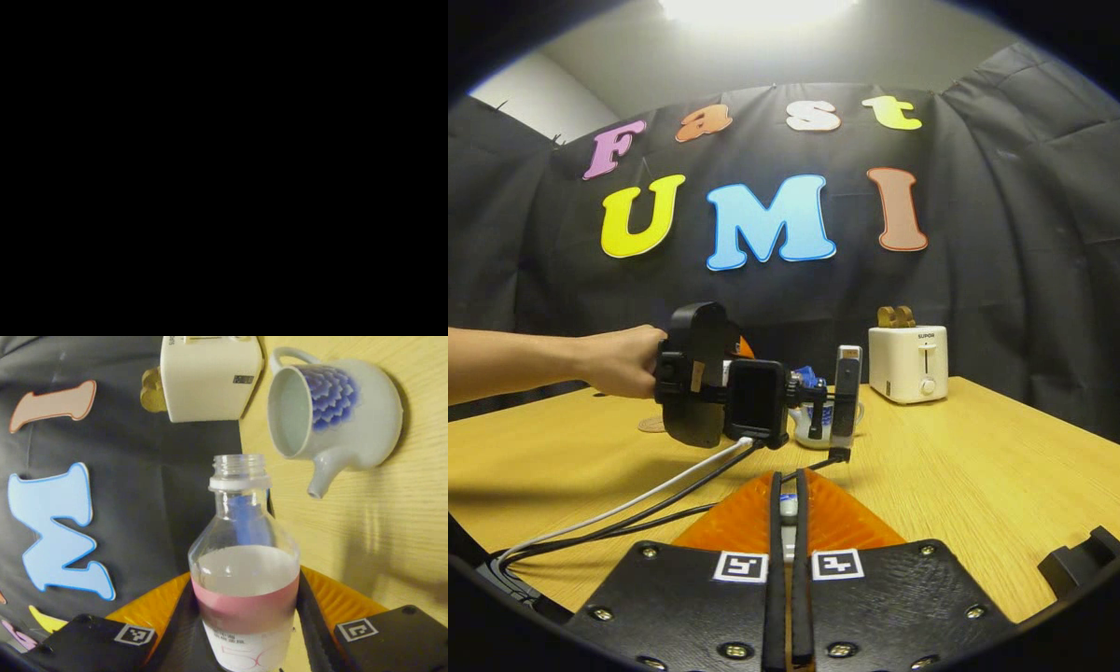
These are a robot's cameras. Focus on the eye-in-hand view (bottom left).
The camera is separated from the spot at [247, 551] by 0.104 m.
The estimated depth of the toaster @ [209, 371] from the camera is 0.277 m.
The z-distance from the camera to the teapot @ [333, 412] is 0.089 m.
